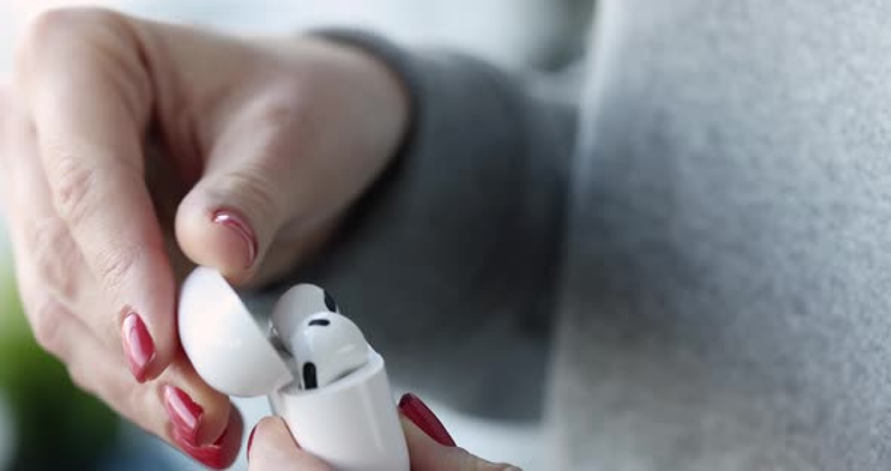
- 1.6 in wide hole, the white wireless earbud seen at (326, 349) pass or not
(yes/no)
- Yes.
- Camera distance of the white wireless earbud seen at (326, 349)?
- 35.2 cm from the camera.
